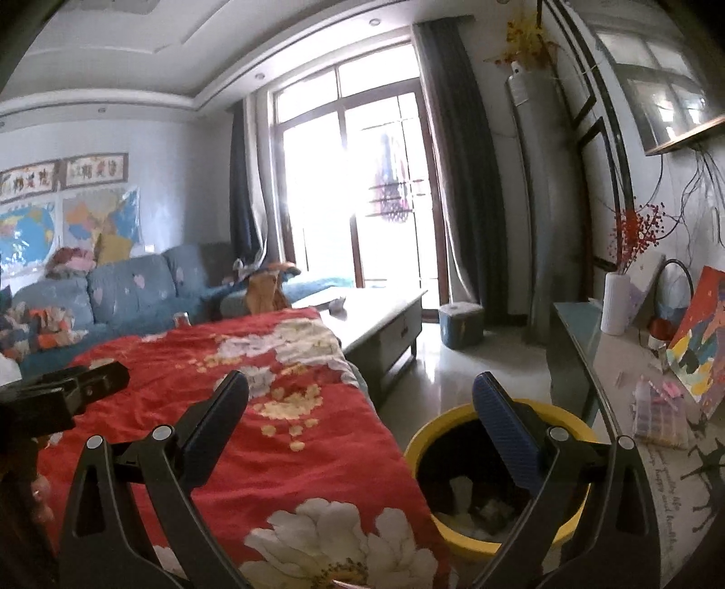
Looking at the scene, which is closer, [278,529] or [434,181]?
[278,529]

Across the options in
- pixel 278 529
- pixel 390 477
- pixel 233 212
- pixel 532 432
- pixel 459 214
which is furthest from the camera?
pixel 233 212

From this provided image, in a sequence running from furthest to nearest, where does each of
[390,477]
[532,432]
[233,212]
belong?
[233,212] > [390,477] > [532,432]

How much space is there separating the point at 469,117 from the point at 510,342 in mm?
1593

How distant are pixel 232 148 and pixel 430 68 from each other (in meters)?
2.198

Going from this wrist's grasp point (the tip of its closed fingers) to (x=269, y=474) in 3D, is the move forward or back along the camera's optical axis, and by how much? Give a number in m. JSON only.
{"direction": "forward", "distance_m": 0.087}

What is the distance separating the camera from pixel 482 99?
59.73 inches

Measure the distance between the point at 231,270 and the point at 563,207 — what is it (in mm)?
3052

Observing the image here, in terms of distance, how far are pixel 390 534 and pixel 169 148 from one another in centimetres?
377.2

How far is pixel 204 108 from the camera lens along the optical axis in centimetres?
234.8

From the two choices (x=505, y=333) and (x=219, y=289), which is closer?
(x=505, y=333)

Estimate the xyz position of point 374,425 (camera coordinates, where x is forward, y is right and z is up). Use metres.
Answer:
(0.293, 0.015, -0.146)

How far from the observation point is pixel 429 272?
2349 mm

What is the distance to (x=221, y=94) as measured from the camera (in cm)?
217.8

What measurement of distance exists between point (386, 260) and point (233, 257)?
63.03 inches

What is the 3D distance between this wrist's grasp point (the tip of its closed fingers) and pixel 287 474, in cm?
17.2

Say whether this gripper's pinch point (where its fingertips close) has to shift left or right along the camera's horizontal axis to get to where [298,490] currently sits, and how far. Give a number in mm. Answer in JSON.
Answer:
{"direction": "left", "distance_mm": 55}

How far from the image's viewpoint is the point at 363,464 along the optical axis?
22.5 cm

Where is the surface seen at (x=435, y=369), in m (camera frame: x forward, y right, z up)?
(1.505, 0.421, -0.407)

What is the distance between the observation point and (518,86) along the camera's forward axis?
1136 mm

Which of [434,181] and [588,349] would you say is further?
[434,181]

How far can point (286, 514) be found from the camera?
0.544 feet

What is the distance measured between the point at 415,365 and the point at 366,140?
79.37 inches

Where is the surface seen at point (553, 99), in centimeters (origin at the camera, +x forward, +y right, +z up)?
(109.5, 122.6, 125.9)

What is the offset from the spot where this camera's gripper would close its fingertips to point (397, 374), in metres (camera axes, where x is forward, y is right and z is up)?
(1.275, 0.188, -0.365)

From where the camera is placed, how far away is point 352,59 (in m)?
2.014

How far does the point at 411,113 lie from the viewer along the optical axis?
202.5 cm
